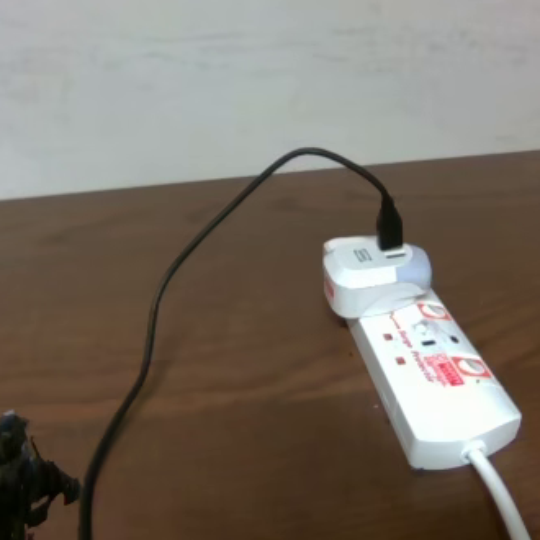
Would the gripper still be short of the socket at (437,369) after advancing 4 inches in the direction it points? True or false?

true

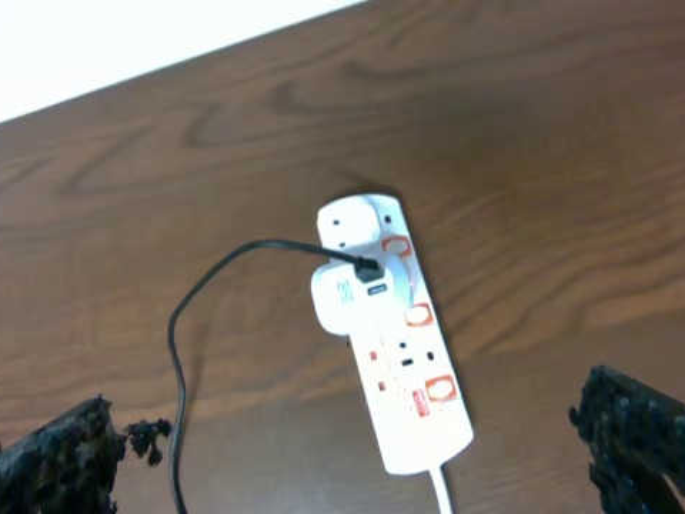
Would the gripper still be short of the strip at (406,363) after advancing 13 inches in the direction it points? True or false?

false

